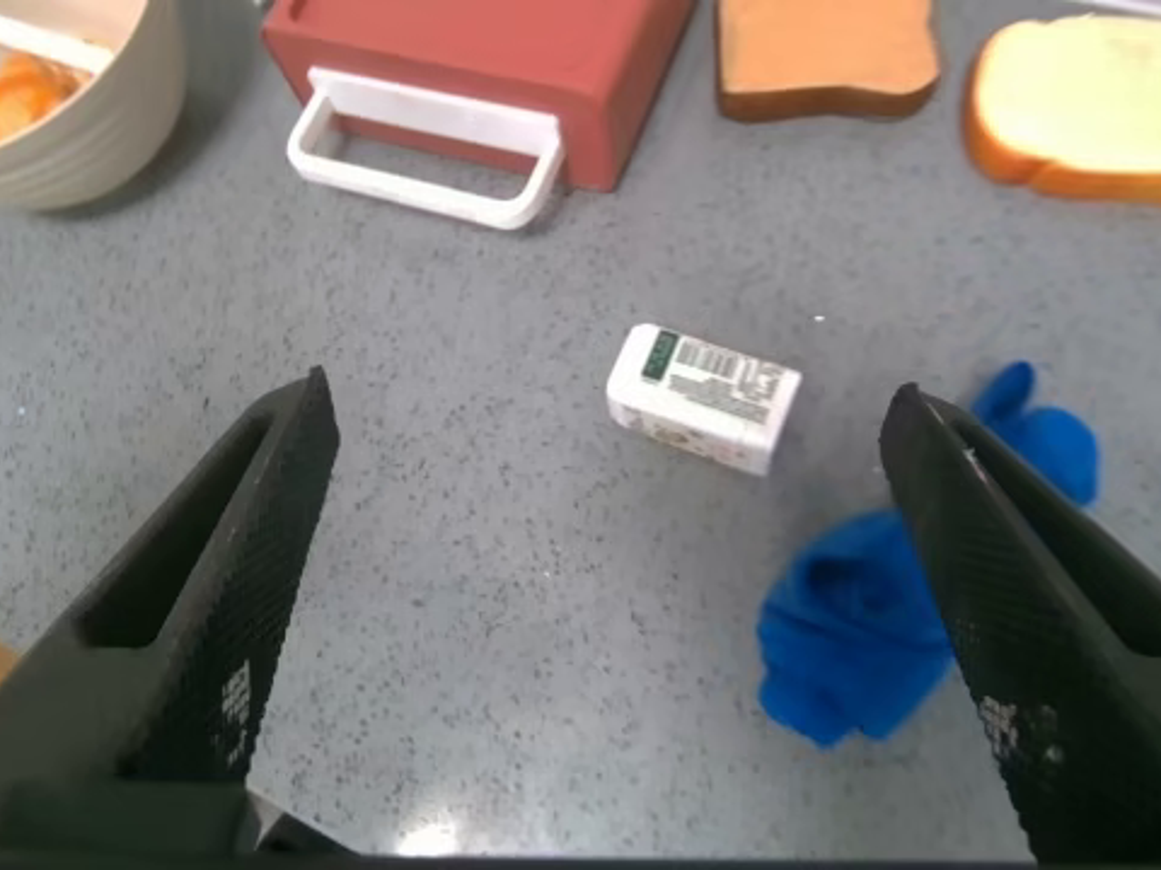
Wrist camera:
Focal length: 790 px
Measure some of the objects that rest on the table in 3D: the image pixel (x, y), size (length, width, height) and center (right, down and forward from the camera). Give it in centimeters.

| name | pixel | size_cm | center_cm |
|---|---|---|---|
| small white box | [673, 387] | [7.9, 4.7, 4.6] | [5.5, -1.2, 37.3] |

